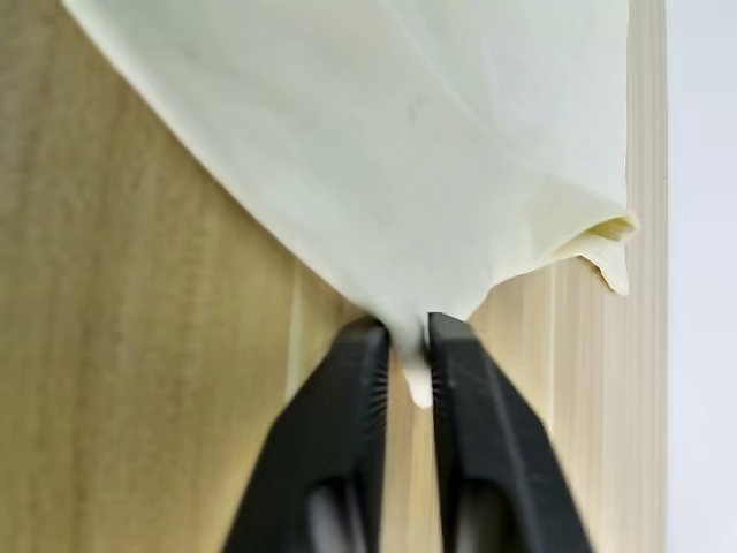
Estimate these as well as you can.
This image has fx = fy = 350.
<question>1.5in: is point (209, 163) farther than that from the camera? Return a boolean.</question>
<answer>True</answer>
<question>In this image, is point (51, 91) over 6in away from the camera? Return a boolean.</question>
<answer>False</answer>
<question>How far does the camera sit from point (320, 302)? Tell me briefly.</question>
<answer>The depth of point (320, 302) is 3.7in.</answer>
<question>depth from camera for point (160, 234)
Use a full sentence.</question>
<answer>From where the picture was taken, point (160, 234) is about 3.0in away.</answer>
<question>Looking at this photo, what's the depth of point (258, 25)? Tell me briefly.</question>
<answer>Point (258, 25) appears at a camera distance of 3.3in.</answer>
<question>What's the distance to point (76, 516) from the camera position? Tell me briefly.</question>
<answer>In camera coordinates, point (76, 516) has a depth of 2.7in.</answer>
